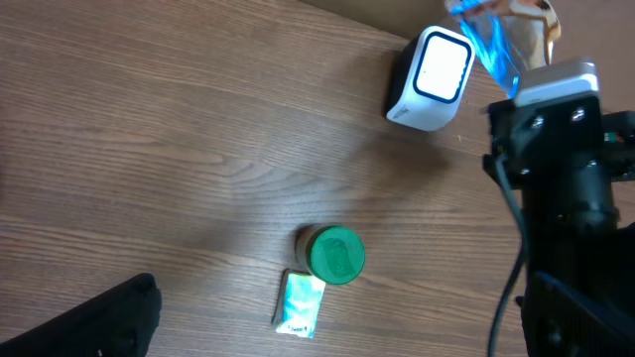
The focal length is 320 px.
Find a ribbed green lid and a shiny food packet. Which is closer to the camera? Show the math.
Ribbed green lid: pixel (335, 252), depth ≈ 36.7 cm
Shiny food packet: pixel (510, 28), depth ≈ 30.2 cm
Depths: 30.2 < 36.7
Answer: shiny food packet
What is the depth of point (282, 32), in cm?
46.9
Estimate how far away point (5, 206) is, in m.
0.36
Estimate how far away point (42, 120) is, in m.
0.38
